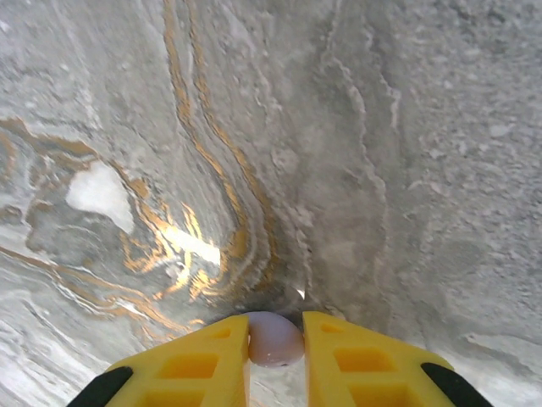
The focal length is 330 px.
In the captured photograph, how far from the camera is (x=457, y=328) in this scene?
0.09m

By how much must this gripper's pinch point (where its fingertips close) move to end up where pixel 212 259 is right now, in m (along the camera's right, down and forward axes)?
(-0.018, -0.019, 0.002)

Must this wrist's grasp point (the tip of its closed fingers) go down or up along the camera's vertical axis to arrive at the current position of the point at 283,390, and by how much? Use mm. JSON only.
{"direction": "down", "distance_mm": 25}

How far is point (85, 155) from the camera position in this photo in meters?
0.09

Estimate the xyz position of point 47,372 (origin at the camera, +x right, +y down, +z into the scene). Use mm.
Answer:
(-83, 63, 122)

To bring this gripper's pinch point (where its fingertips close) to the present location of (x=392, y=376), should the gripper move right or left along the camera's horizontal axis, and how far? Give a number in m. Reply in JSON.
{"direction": "right", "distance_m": 0.021}

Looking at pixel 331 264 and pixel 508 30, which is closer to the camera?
pixel 508 30

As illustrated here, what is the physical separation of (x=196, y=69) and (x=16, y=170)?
0.208 ft

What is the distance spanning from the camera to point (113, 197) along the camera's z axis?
0.307 feet

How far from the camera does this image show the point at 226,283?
3.82 inches

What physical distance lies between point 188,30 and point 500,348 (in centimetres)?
11.6

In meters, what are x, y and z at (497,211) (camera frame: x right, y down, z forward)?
(0.054, 0.002, 0.079)

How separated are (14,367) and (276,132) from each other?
0.13 metres

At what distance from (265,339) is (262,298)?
12mm

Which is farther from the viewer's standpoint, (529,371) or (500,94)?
(529,371)

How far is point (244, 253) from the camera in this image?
93 mm

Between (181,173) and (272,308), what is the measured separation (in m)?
0.05

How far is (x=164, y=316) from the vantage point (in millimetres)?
105

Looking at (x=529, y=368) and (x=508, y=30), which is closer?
(x=508, y=30)

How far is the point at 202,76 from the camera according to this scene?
0.260ft

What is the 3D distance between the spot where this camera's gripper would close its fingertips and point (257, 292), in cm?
1.1

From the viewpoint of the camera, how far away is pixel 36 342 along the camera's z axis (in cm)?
11.8

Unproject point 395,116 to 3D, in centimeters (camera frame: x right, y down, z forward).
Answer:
(2.8, -2.0, 7.5)

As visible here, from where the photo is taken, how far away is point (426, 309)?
0.295 ft
